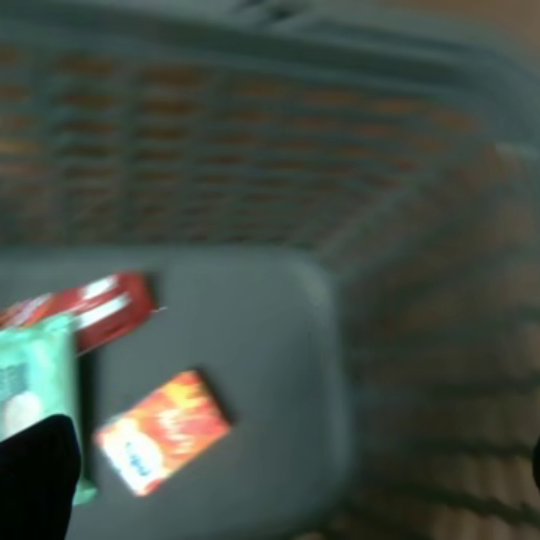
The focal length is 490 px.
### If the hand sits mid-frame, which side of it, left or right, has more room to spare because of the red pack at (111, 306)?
right

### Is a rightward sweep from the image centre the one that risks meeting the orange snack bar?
no

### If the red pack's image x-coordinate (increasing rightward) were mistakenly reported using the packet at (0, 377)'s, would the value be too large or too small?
too small

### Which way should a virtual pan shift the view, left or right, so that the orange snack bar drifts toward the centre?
left

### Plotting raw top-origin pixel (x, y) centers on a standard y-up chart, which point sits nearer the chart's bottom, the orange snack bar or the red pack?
the red pack

